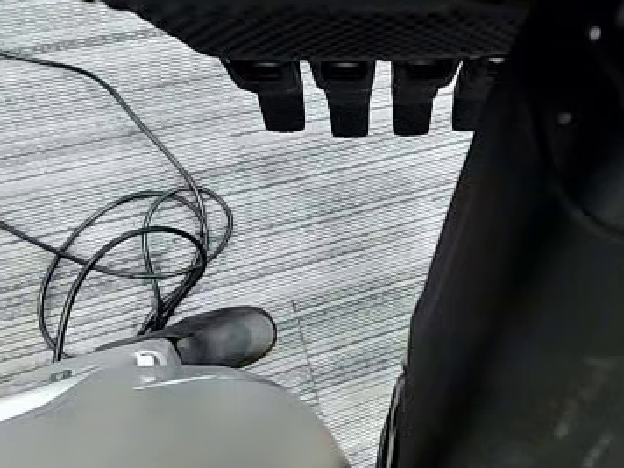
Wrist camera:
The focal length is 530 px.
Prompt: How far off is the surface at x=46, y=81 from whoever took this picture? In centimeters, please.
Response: ~60.2 cm.

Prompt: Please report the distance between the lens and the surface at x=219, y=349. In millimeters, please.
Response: ~586 mm.

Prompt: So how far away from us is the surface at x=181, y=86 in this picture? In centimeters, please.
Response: ~61.7 cm.

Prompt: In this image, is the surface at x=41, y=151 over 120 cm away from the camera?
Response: Nope.

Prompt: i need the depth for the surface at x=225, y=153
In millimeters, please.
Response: ~620 mm.

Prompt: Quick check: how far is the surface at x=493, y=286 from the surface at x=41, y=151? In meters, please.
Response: ~0.626 m.

